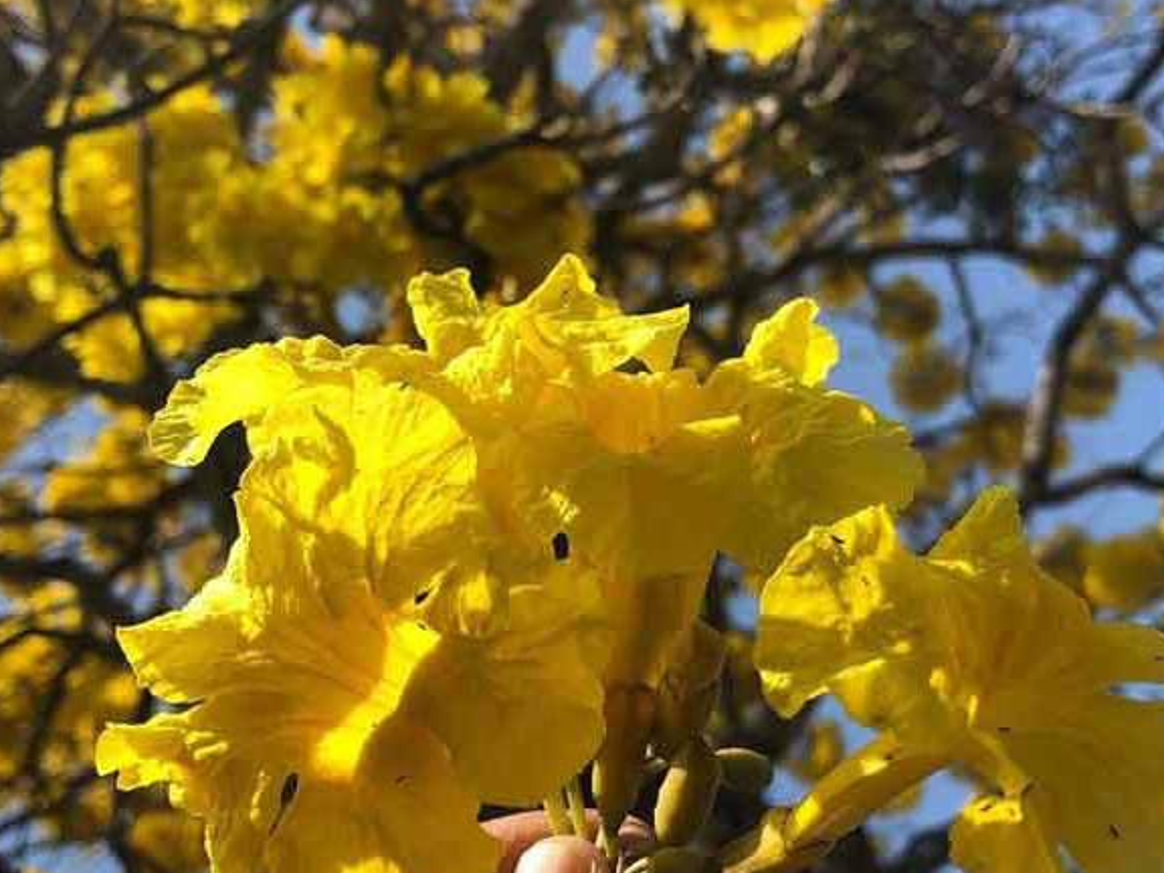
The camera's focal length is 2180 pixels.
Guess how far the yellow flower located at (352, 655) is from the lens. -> 29 centimetres
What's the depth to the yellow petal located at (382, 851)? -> 28 centimetres
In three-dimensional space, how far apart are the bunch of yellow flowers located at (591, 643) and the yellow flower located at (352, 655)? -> 3 centimetres
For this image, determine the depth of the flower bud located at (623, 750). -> 30 centimetres
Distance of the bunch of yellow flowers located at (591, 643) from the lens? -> 28 centimetres
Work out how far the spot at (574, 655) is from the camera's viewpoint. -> 28 centimetres
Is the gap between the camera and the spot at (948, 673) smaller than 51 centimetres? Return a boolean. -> True
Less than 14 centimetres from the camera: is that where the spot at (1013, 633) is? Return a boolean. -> False
